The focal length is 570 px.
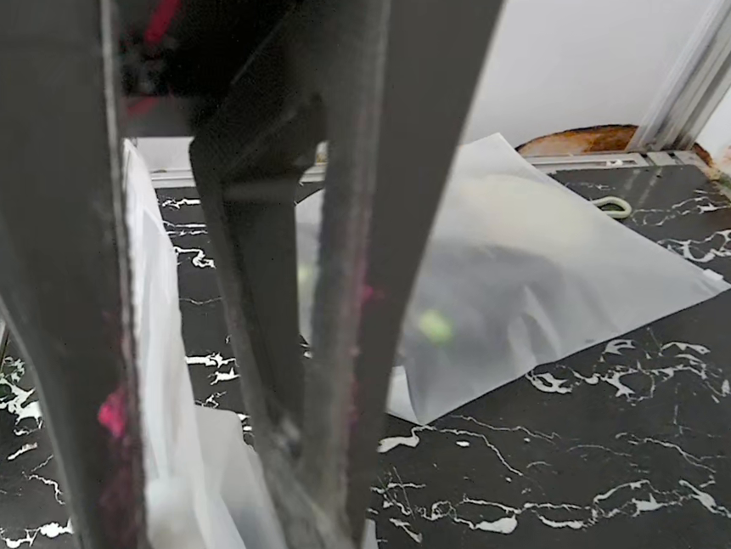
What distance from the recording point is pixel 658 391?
531mm

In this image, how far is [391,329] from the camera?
86mm

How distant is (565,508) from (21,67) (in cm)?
45.8

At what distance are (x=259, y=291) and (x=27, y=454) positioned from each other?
0.373m

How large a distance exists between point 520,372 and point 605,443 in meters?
0.070

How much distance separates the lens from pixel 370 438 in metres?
0.090

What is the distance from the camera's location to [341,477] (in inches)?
3.48

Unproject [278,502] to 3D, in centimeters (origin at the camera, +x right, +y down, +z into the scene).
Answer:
(-1.6, 3.8, 10.3)

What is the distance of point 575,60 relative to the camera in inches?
27.92

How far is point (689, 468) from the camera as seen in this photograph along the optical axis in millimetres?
490

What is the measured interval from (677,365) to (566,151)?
320mm

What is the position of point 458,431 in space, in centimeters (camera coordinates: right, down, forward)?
(6.0, 10.6, 46.9)

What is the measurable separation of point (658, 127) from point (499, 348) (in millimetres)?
432

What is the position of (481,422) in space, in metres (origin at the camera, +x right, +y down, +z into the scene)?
(0.077, 0.101, 0.477)

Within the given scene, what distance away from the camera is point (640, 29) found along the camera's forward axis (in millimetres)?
701

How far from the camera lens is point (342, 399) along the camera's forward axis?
8.6 cm

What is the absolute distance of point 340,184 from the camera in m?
0.078
